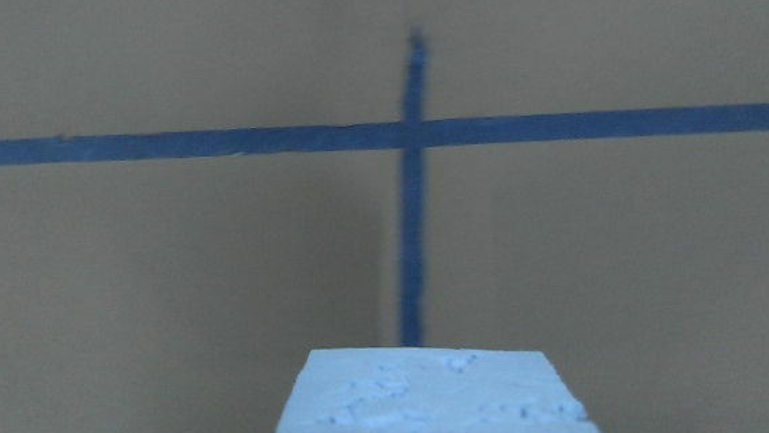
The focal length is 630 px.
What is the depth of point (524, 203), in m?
0.234
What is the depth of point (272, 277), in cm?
23.8
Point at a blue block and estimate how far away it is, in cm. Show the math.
Pixel: (373, 414)
Opposite edges: (283, 415), (585, 415)
Apparent span = 585 − 283 = 302 px
Actual span ≈ 6.2 cm
Depth = focal length × actual span ÷ apparent span = 630 × 6.2 ÷ 302 = 12.9 cm
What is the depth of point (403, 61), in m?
0.236
